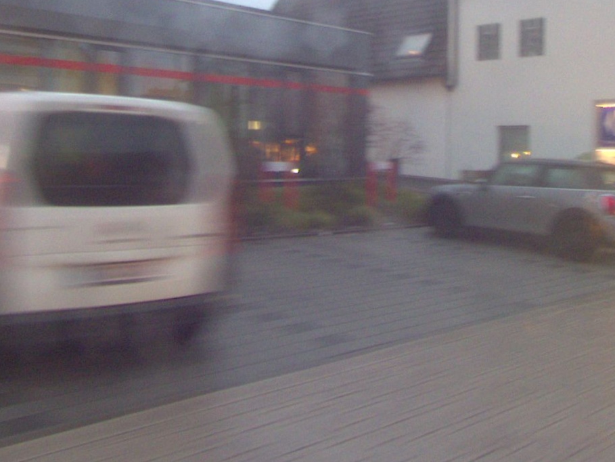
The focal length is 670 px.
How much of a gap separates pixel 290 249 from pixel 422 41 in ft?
44.1

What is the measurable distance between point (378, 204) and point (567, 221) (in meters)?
4.33

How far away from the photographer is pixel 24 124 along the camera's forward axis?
4.00 metres

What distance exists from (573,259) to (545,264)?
724 millimetres

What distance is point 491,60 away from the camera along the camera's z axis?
1853cm

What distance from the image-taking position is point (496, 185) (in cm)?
1083

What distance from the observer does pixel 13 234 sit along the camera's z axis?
402 centimetres

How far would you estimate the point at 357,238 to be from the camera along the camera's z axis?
10806 mm

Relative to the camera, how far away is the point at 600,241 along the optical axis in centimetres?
949

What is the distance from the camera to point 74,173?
4.12 meters

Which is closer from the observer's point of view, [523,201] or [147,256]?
[147,256]

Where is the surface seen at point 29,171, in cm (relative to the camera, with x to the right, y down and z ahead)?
(-167, -34, 401)

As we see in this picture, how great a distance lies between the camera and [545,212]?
10081 millimetres

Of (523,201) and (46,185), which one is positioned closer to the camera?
(46,185)

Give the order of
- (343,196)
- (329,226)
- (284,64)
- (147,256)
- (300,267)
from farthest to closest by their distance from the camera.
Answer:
(284,64) → (343,196) → (329,226) → (300,267) → (147,256)

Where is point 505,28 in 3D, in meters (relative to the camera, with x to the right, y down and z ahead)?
(5.46, -5.37, 18.13)

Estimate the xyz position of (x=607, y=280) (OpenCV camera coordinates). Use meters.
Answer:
(3.61, 0.56, 8.18)

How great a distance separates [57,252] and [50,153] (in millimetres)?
578

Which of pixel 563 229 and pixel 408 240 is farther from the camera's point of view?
pixel 408 240

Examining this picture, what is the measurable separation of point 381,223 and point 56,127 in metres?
8.88

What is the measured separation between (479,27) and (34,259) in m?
17.0

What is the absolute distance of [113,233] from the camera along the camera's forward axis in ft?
13.9

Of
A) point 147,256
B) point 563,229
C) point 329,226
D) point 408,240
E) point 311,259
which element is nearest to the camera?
point 147,256
